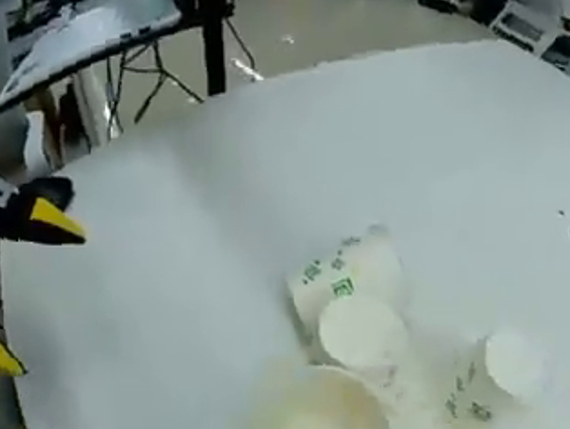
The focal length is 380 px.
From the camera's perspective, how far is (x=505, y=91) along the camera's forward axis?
628 mm

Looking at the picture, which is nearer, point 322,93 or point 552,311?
point 552,311

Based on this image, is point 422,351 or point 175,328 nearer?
point 422,351

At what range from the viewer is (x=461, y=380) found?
217 millimetres

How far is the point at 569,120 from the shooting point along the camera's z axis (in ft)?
1.87

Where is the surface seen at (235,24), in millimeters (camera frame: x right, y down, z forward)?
(-521, -1661, 3066)

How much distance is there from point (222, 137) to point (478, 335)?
0.39 meters

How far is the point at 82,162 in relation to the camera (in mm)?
502

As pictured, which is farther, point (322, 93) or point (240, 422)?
point (322, 93)

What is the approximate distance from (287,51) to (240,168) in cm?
235.2

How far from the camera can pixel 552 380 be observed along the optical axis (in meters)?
0.24

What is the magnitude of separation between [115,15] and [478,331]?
2.191ft

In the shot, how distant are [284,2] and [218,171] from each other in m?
3.80

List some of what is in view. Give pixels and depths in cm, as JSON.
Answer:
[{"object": "paper cups", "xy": [367, 333], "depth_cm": 21.0}]

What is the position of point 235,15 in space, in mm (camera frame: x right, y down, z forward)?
(-571, -1881, 3280)

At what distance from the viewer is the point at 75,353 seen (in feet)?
0.97

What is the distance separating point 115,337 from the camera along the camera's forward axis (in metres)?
0.31

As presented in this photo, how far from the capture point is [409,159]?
46.1 cm
